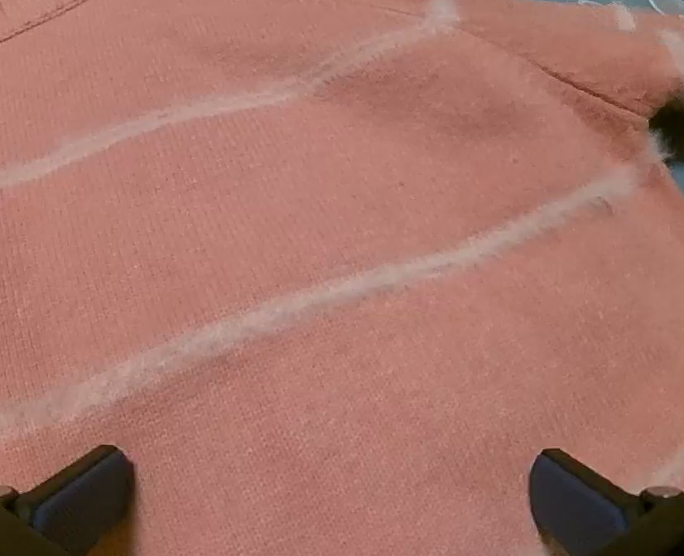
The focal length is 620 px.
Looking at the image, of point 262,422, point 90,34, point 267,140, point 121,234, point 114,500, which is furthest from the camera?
point 90,34

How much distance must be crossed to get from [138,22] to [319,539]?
0.210 m

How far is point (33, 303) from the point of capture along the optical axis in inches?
6.18

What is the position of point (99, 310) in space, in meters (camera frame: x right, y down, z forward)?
(-0.066, 0.008, 0.159)

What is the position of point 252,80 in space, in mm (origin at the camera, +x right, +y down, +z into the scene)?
(-32, -73, 217)

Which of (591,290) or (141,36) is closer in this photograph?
(591,290)

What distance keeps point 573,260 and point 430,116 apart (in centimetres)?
7.1

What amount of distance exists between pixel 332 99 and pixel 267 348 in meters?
0.101

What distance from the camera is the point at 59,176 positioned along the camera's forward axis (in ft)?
0.602

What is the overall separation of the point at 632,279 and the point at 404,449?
0.316 ft

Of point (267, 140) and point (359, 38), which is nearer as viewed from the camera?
point (267, 140)

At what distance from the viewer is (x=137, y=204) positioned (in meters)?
0.180

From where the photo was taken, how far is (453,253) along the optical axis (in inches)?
7.20

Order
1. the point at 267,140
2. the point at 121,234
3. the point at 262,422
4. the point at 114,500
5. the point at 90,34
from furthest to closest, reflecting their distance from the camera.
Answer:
the point at 90,34 > the point at 267,140 > the point at 121,234 > the point at 262,422 > the point at 114,500

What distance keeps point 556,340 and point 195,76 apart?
0.509ft

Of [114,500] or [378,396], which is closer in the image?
[114,500]

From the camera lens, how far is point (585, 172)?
204 mm

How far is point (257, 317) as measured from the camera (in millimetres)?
163

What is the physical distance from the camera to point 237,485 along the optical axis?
0.137 metres

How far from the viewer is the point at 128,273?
0.166m

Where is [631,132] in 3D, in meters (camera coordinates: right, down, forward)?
(0.115, -0.059, 0.221)

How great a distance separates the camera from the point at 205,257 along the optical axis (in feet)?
0.564

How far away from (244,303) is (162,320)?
2.3cm
